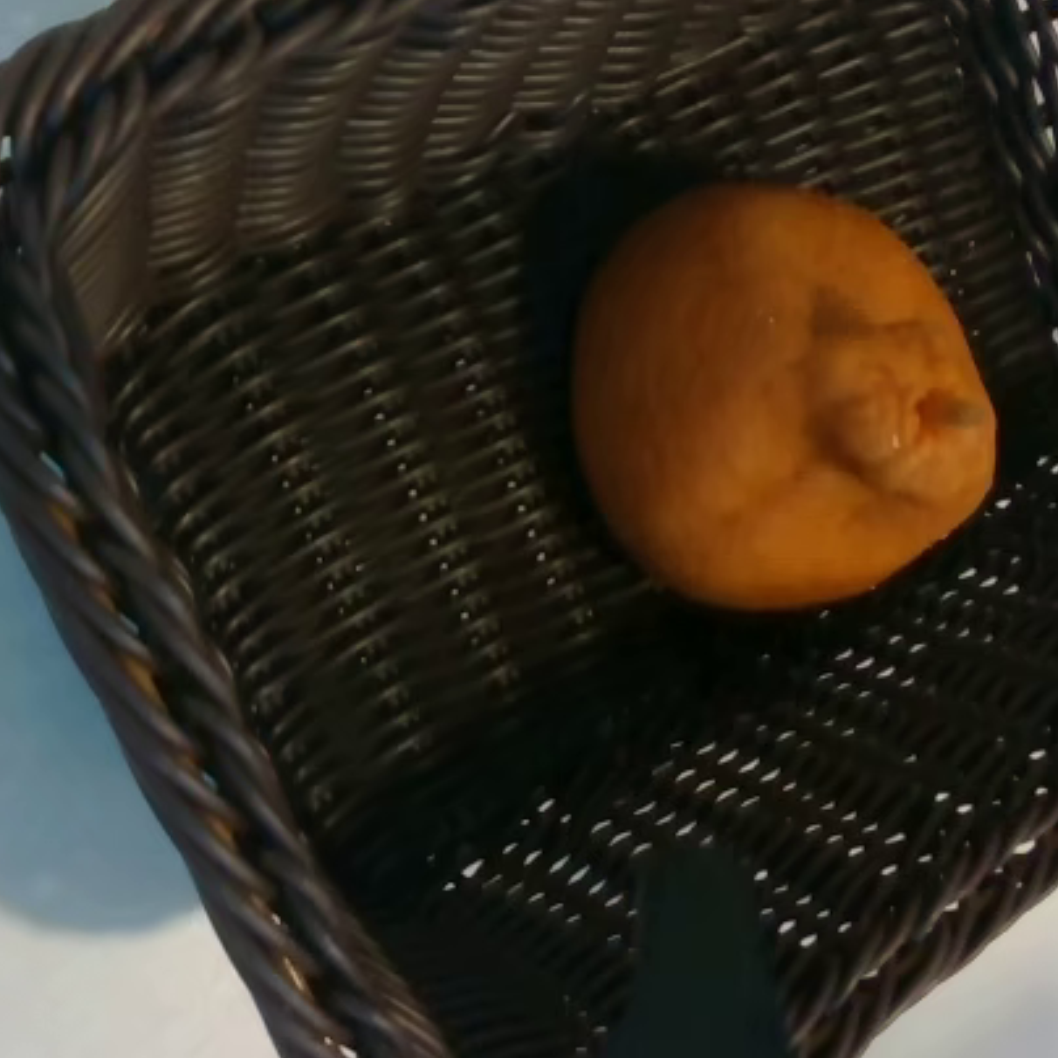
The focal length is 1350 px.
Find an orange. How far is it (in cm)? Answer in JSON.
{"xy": [781, 396], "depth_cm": 28.8}
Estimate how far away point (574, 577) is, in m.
0.329
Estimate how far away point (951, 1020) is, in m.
0.441
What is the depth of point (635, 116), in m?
0.326
